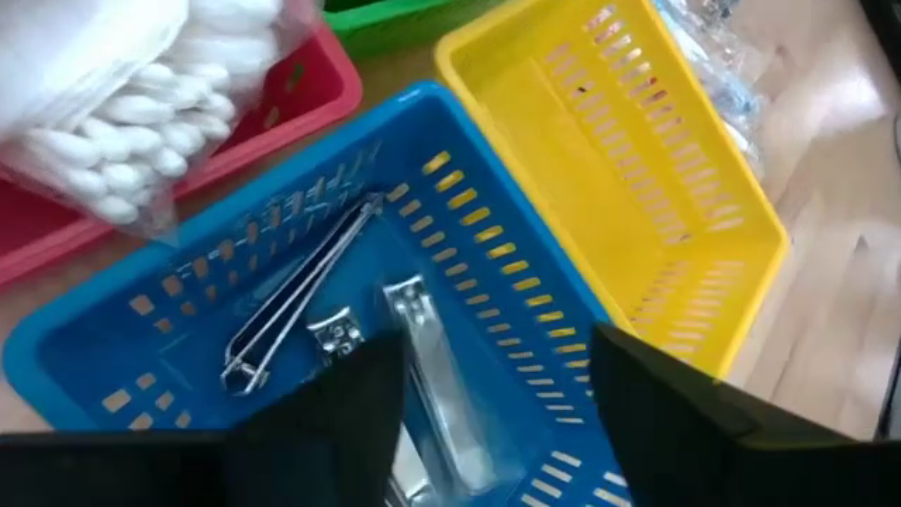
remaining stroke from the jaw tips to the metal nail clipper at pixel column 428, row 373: 4 centimeters
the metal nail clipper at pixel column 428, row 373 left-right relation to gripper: left
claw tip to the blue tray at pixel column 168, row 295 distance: 8 centimeters
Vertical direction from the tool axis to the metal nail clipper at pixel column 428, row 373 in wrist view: down
